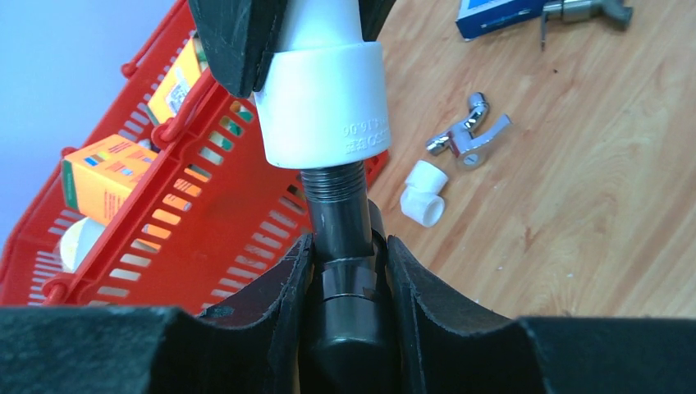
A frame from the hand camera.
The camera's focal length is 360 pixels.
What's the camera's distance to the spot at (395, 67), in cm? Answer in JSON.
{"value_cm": 52.9}
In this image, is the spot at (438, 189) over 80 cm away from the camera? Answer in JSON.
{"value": false}
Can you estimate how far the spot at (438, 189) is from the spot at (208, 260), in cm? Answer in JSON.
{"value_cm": 24.3}
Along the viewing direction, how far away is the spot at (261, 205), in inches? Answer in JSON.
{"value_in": 14.1}
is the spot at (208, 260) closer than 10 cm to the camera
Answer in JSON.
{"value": false}
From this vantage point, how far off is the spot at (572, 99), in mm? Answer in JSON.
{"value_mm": 339}
